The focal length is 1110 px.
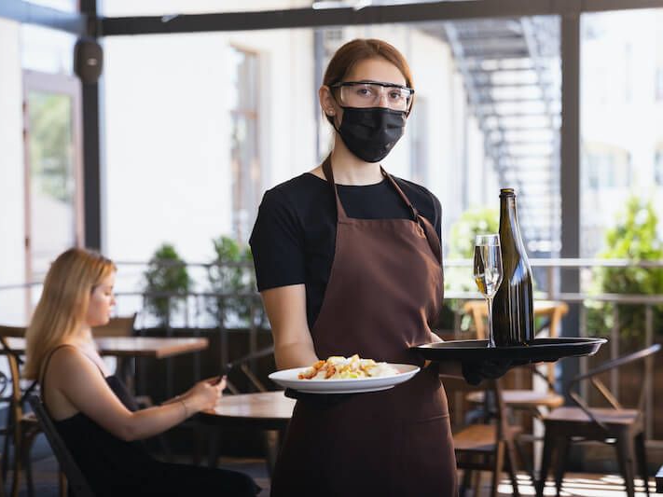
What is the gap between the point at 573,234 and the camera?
5.88 metres

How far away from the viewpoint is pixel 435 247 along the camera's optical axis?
6.72 feet

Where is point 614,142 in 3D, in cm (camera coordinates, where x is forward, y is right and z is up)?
(1352, 344, 129)

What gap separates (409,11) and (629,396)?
234 centimetres

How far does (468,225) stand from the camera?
728cm

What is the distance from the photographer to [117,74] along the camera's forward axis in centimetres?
966

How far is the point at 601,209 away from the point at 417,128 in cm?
291

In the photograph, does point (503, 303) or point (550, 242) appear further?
point (550, 242)

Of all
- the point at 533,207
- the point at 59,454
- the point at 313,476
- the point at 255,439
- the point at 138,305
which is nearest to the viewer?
the point at 313,476

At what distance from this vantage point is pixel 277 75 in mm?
12479

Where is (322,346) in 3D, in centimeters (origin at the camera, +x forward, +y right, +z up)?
(191, -2, -17)

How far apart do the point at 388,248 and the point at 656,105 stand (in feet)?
40.5

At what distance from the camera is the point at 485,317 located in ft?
19.5

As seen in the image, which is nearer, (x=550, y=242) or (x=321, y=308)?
(x=321, y=308)

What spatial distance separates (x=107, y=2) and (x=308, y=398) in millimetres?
8485

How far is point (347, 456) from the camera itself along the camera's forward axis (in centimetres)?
188

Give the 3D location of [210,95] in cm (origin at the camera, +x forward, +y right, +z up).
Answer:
(1131, -124, 156)

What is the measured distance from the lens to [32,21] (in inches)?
238

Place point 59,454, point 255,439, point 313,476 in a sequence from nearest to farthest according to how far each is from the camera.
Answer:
point 313,476 < point 59,454 < point 255,439

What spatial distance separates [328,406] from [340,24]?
4505 millimetres

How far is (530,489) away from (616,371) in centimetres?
88

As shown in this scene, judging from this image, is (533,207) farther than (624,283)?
Yes

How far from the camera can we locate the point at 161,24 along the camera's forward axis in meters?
6.28
